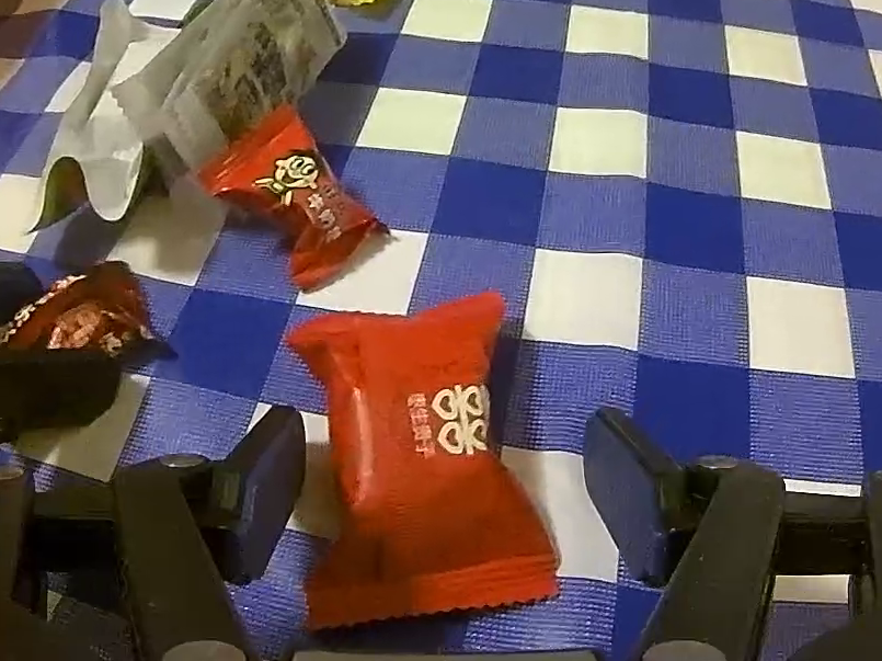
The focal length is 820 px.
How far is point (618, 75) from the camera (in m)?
0.253
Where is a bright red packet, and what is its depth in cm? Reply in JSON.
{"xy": [424, 458], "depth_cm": 13.5}
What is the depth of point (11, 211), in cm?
22.0
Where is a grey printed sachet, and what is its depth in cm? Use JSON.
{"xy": [260, 42], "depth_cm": 21.2}
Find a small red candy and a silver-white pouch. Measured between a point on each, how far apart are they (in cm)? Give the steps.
Small red candy: pixel (298, 195), depth ~ 19.4 cm
Silver-white pouch: pixel (106, 118), depth ~ 21.0 cm
Difference across the image ~ 6.1 cm
Depth difference = 21.0 - 19.4 = 1.6 cm
Total distance = sqrt(difference across the image**2 + depth difference**2) = sqrt(6.1**2 + 1.6**2) = 6.3 cm
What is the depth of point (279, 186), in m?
0.194
